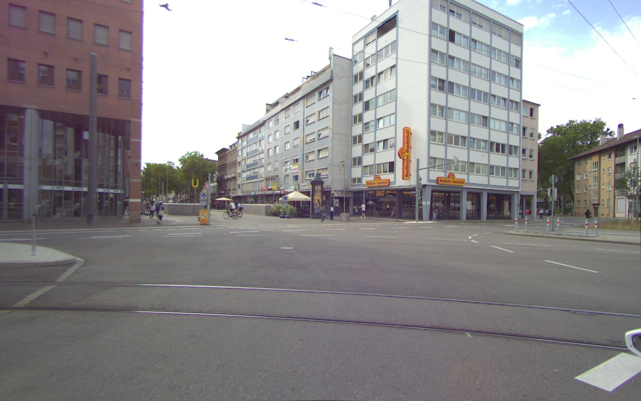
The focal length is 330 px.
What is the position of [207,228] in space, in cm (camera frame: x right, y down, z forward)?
(-579, 124, 1656)

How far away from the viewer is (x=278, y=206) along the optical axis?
143 ft

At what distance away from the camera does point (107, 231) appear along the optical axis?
14.4m

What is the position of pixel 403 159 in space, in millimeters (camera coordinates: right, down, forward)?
(8992, -4674, 36546)

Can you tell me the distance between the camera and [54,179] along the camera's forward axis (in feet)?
82.2

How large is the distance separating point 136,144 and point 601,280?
25328 millimetres

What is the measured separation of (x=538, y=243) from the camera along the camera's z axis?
12.6 metres

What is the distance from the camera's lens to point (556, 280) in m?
6.57

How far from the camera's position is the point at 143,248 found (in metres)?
9.57

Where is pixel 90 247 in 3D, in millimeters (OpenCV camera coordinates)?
(-6857, 1258, 9681)

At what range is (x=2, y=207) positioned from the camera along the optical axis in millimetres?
20424

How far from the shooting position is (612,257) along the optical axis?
936 cm

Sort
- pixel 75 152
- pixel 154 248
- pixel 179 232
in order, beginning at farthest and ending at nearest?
pixel 75 152 → pixel 179 232 → pixel 154 248

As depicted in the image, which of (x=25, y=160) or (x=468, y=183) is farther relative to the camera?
(x=468, y=183)

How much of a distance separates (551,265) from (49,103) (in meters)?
26.9

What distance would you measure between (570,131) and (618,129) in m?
15.8

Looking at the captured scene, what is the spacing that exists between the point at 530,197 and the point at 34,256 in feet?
175

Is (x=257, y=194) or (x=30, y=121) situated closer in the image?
(x=30, y=121)

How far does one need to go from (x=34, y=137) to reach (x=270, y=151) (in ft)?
153

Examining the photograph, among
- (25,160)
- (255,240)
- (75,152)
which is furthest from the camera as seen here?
(75,152)

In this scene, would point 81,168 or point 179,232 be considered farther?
point 81,168

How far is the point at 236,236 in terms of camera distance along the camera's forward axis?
1277 centimetres

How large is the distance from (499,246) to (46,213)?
26.4 metres
